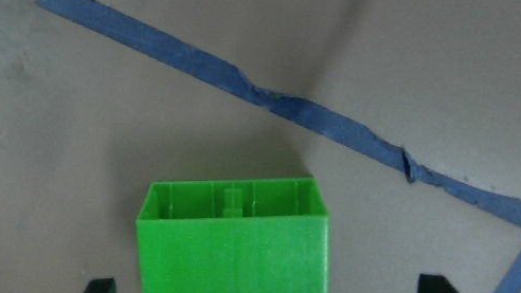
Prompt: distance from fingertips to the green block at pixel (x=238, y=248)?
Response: ~15 mm

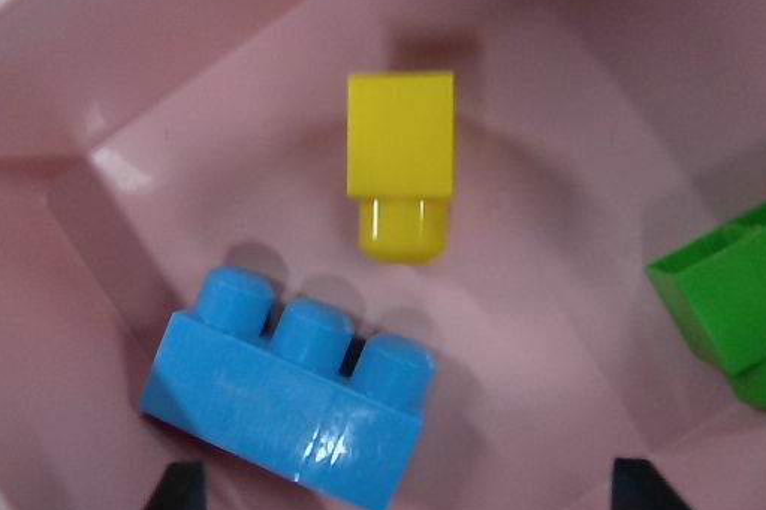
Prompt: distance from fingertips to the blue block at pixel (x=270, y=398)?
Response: ~94 mm

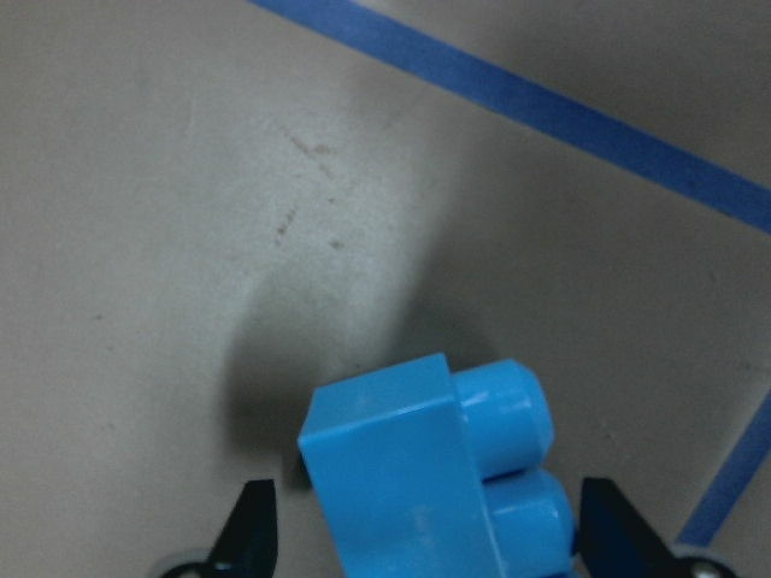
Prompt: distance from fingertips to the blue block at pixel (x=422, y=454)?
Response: ~41 mm

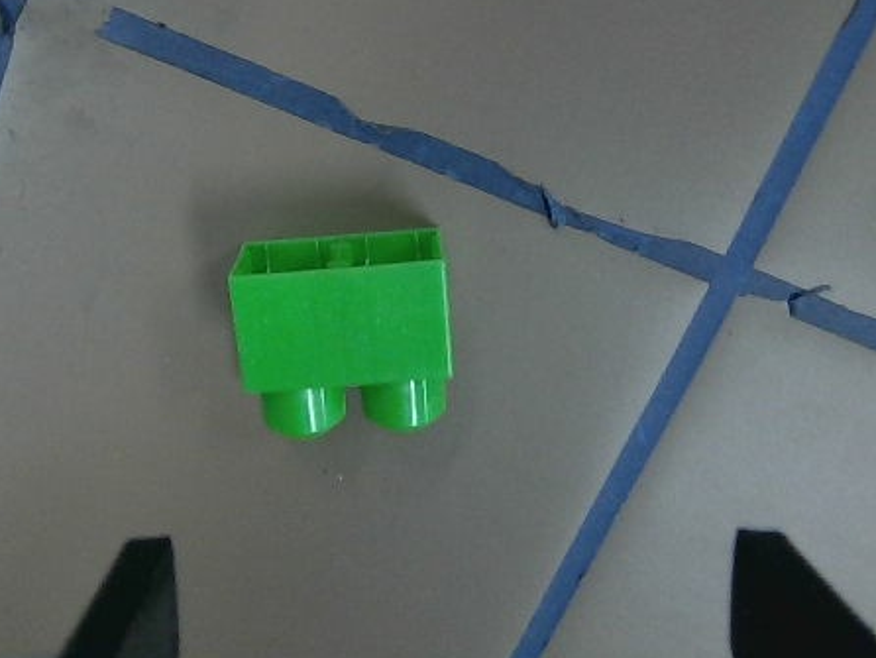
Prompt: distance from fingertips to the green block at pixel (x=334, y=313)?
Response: ~111 mm

